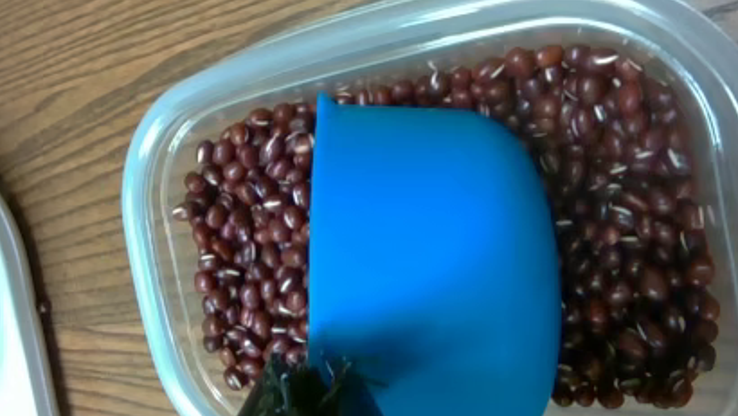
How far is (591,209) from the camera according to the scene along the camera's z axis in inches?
5.68

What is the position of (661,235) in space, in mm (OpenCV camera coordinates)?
(66, 6, 138)

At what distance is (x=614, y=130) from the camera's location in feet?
0.455

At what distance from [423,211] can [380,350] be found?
0.027m

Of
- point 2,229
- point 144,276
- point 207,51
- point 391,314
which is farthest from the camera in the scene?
point 2,229

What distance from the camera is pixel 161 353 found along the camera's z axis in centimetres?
16.8

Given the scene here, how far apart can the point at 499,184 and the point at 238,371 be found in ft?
0.303

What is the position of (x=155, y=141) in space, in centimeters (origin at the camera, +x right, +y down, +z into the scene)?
(-5.9, -1.8, 15.7)

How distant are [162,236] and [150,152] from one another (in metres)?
0.026

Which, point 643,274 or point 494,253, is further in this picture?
point 643,274

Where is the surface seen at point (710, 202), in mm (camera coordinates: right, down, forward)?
(73, -1, 131)

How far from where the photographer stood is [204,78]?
0.476 feet

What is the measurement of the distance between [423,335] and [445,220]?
0.022 m

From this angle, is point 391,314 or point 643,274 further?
point 643,274

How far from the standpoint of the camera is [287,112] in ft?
0.496

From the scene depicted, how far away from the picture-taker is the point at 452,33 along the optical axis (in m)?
0.123

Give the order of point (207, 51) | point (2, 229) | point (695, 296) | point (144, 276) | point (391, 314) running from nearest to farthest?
1. point (391, 314)
2. point (695, 296)
3. point (144, 276)
4. point (207, 51)
5. point (2, 229)

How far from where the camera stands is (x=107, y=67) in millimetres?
254

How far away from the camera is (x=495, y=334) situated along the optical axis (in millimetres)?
113

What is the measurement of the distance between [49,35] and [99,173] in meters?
0.072

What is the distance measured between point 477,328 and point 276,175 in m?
0.067

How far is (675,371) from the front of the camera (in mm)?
138

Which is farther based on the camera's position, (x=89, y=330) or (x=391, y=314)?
(x=89, y=330)
